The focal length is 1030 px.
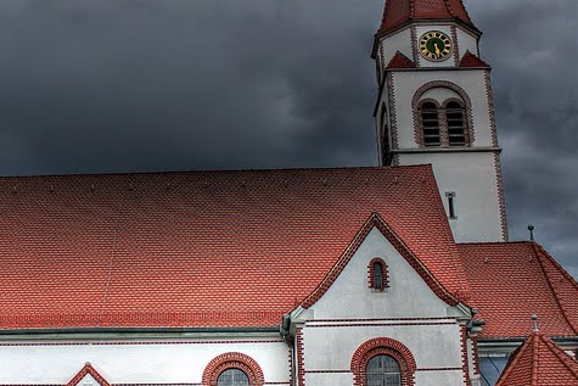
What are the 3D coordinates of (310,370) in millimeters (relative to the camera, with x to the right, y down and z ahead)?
(553, 4506, 26149)

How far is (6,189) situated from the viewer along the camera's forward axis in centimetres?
3262

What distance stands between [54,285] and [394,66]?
15.9m

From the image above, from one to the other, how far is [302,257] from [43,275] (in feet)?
24.8

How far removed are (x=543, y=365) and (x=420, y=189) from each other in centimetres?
834

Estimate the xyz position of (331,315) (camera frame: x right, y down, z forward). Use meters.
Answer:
(1.08, 3.16, 26.63)

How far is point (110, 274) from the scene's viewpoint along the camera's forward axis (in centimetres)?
2937

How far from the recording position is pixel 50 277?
2919cm

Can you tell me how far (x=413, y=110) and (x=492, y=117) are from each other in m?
2.77

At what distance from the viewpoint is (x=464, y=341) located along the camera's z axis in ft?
87.1

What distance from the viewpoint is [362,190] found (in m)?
32.9

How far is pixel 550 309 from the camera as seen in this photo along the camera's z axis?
3121 cm

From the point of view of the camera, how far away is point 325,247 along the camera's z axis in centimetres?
3064

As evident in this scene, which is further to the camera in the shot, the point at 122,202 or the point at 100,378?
the point at 122,202

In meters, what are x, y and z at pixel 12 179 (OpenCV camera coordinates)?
(-9.01, -0.46, 32.99)

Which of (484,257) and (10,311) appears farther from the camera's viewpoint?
(484,257)

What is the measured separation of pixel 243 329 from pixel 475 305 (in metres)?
7.58

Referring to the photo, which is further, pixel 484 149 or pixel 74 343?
pixel 484 149

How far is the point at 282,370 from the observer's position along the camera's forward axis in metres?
27.3

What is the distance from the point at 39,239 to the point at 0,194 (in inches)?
107

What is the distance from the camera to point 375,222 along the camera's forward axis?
27.1 m
